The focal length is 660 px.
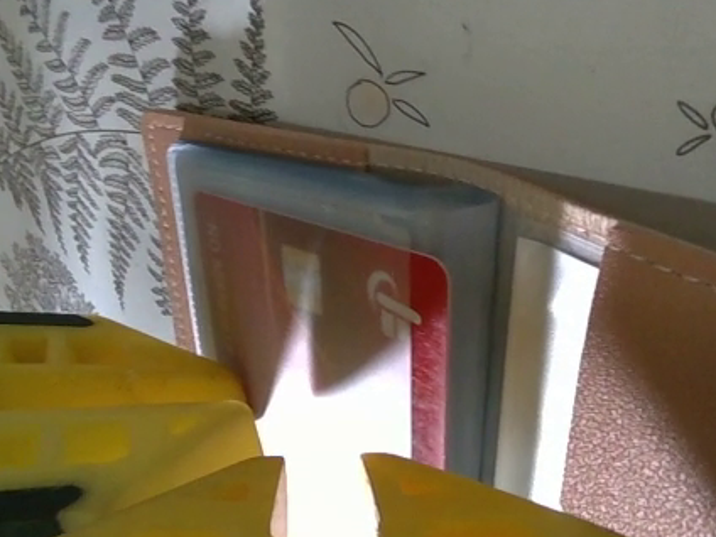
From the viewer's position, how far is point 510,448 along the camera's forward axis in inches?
4.10

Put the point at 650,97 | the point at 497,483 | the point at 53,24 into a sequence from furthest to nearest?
1. the point at 53,24
2. the point at 497,483
3. the point at 650,97

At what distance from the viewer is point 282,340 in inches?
4.64

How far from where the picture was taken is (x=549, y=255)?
0.302 ft

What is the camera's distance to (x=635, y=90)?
0.261 feet

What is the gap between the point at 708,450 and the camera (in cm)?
7.9

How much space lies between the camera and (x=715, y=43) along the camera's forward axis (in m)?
0.073

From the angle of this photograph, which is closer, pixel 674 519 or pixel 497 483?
pixel 674 519

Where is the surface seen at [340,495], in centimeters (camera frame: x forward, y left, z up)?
(12.7, 0.4, -4.3)

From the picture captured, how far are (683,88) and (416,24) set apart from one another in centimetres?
3.7

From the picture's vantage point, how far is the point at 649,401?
0.267ft

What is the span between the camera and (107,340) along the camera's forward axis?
13.1 centimetres

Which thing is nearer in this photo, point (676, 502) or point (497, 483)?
point (676, 502)

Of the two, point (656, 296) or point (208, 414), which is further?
point (208, 414)

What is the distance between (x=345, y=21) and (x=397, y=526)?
0.073 metres

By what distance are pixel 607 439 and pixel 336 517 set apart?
64 millimetres

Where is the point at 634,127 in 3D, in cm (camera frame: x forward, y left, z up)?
(8.1, -3.3, 1.7)

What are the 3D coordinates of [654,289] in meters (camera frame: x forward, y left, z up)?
(0.079, -0.035, -0.002)

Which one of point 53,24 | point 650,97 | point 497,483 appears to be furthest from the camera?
point 53,24

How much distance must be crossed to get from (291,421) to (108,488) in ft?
0.137

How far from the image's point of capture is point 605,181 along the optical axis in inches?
3.39

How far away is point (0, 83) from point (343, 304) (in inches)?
5.78
